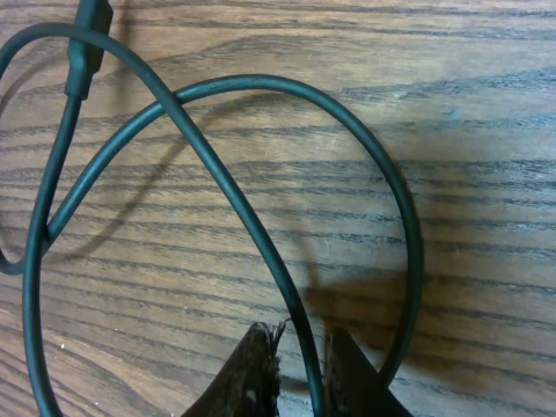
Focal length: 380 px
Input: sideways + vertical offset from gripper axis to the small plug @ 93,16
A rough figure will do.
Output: It's 0.07 meters left and 0.08 meters up.
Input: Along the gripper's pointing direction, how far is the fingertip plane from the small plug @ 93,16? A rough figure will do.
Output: Approx. 0.06 meters.
